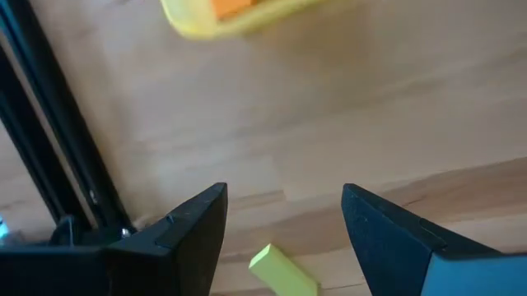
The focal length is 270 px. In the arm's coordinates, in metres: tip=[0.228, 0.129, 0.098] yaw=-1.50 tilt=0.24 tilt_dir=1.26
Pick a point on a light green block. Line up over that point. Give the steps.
Light green block: pixel (282, 271)
Spot straight below the gripper: (309, 138)
Error right in the image ≈ -0.020 m
Error up in the image ≈ -0.125 m
Image right, in the arm's axes = (cos(yaw), sin(yaw)) = (cos(-1.50), sin(-1.50)) = (0.071, -0.997)
Image up, in the arm's axes = (-sin(yaw), cos(yaw)) = (0.997, 0.071)
Move = error right × image right + error up × image up = -0.020 × (0.071, -0.997) + (-0.125) × (0.997, 0.071) = (-0.126, 0.011) m
Target = tip + move = (0.228, 0.129) + (-0.126, 0.011) = (0.102, 0.140) m
Distance to move = √((-0.126)² + 0.011²) = 0.126 m
Lined up already (within 0.02 m)? 0.126 ≥ 0.02, so no
